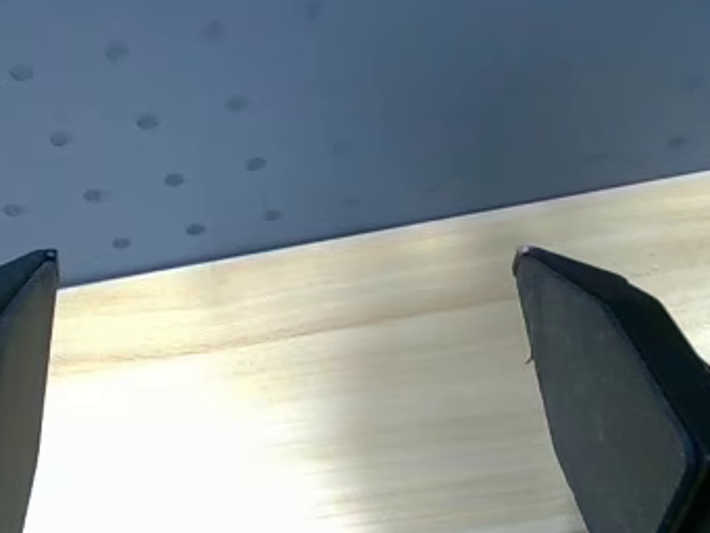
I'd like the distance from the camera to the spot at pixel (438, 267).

26.2 centimetres

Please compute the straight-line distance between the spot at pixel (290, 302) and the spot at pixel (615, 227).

10.2 centimetres

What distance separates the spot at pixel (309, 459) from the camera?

24.2 centimetres

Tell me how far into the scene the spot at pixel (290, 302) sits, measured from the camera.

26.2 centimetres

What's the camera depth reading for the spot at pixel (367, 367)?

25.0 centimetres

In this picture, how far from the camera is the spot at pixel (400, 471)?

23.6 centimetres

